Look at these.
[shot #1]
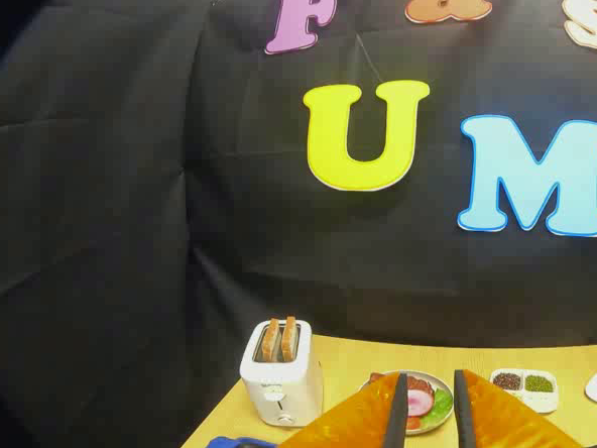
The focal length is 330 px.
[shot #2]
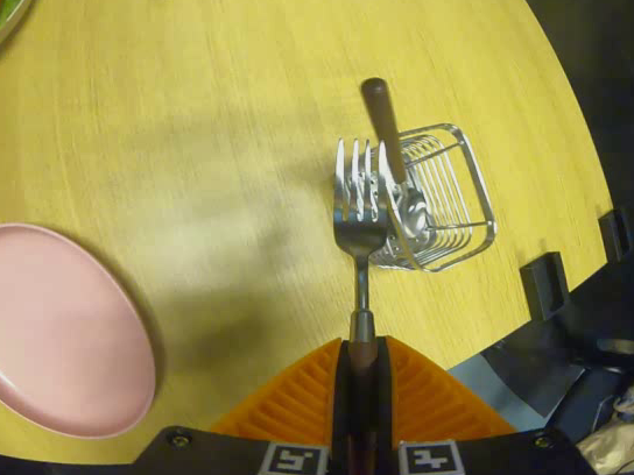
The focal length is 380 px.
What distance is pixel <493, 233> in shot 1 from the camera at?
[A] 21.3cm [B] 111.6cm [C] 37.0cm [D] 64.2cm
D
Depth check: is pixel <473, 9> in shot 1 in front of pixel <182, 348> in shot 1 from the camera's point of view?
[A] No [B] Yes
B
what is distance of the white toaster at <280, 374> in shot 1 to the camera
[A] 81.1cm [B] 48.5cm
B
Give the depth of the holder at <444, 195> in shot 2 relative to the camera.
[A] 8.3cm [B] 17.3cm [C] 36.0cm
C
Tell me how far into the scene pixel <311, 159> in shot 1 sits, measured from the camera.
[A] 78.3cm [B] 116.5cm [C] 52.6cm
A
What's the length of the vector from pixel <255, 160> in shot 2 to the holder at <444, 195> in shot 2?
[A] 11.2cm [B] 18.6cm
B
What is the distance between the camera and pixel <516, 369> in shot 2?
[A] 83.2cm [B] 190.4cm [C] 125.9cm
C
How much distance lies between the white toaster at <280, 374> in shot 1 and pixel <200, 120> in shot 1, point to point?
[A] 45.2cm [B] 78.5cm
B
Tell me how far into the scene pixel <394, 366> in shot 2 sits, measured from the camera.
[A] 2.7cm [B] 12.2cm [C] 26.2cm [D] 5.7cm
B
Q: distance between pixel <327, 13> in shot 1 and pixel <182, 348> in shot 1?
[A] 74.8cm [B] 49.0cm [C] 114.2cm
C
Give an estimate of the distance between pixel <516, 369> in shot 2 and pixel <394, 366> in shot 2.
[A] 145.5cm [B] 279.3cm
A
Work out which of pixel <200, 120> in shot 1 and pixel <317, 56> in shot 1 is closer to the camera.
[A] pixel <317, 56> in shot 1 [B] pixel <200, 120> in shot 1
A
